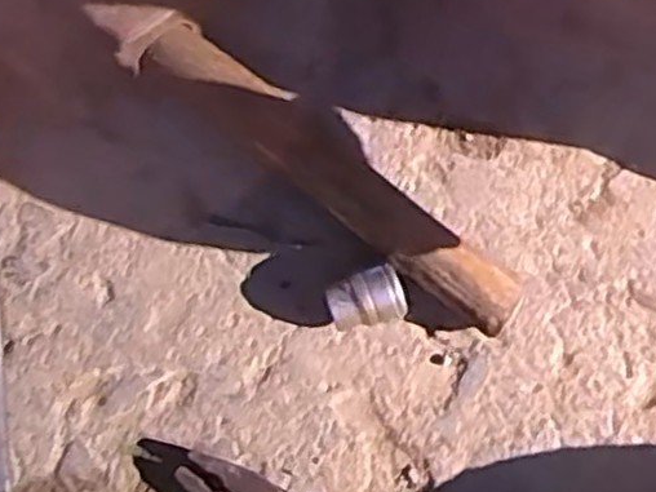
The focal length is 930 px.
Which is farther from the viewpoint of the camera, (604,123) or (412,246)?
(604,123)

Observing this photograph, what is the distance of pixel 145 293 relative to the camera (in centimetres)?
49.0

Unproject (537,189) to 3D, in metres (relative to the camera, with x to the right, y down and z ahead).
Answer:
(0.117, -0.032, 0.520)

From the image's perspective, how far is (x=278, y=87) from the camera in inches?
20.40

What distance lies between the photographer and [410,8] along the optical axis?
55.6cm

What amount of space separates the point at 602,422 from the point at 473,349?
7.3 cm

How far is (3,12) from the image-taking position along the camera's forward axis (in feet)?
1.715

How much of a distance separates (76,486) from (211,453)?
67mm

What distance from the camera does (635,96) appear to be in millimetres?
543

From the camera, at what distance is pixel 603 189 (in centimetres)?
52.3

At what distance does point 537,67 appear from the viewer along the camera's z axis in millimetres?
542

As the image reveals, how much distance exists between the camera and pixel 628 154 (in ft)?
1.746

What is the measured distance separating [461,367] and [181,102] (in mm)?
218

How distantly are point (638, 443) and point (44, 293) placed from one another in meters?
0.314

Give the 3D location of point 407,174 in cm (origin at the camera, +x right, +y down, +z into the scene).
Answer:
(4.4, -4.0, 51.9)

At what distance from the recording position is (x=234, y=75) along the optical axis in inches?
19.67

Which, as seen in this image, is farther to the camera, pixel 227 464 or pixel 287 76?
pixel 287 76

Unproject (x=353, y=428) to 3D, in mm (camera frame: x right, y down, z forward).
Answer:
(13, 92, 473)

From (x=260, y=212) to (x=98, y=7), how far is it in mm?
137

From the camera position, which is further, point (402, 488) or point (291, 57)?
point (291, 57)

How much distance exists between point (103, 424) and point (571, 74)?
326 millimetres
